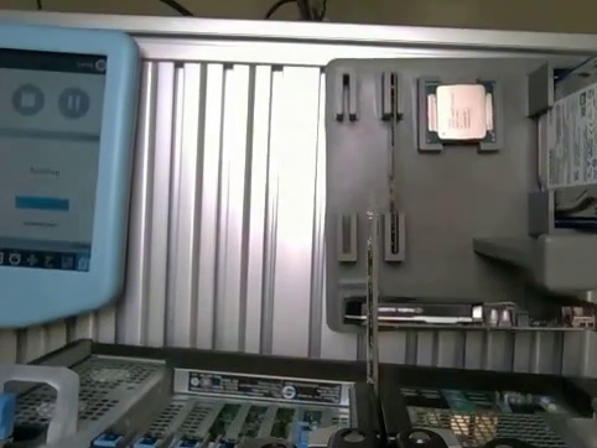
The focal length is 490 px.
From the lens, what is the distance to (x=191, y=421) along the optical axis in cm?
33.4

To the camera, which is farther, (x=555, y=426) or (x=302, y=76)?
(x=302, y=76)

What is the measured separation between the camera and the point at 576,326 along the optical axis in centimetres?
29.1

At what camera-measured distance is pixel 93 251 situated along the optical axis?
0.371 meters

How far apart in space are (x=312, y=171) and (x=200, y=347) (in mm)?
168

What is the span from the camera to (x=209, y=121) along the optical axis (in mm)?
400

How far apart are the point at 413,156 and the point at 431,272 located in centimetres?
9.4

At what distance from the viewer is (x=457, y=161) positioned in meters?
0.379

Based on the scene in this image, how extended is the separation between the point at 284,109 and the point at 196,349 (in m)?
0.203

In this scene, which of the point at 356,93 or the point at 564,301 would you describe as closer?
the point at 564,301

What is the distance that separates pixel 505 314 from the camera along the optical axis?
0.305 metres

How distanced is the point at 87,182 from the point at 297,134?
164 millimetres

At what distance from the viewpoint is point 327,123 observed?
1.268 ft

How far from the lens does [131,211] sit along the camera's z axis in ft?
1.326

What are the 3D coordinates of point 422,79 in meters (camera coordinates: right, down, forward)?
(0.097, -0.113, 0.372)

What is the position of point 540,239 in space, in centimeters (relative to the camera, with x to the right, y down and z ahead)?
(13.0, 0.8, 25.1)

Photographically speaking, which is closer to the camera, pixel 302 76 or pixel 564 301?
pixel 564 301

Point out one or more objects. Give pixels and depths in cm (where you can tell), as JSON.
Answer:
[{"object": "ram", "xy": [370, 286]}, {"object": "grey parts tray", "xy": [498, 197], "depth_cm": 37.7}, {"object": "teach pendant", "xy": [27, 135], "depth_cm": 37.9}, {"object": "CPU chip", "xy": [457, 110], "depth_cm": 36.6}, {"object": "hard drive", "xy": [585, 135], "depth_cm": 29.7}]
